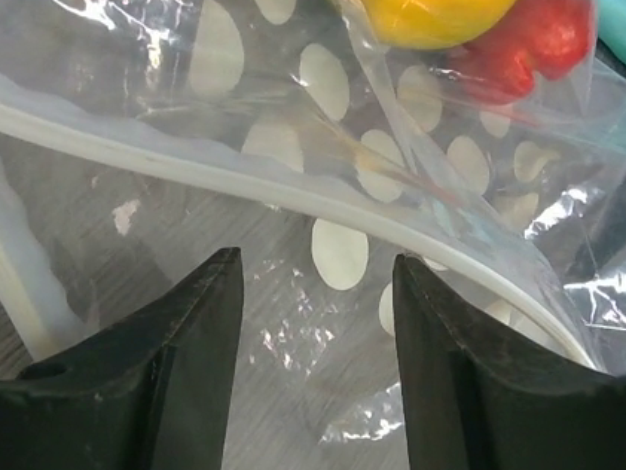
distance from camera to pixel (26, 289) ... 14 centimeters
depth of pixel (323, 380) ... 22 centimeters
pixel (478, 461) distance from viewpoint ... 7 centimeters
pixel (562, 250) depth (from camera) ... 32 centimeters
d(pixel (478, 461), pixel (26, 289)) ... 12 centimeters
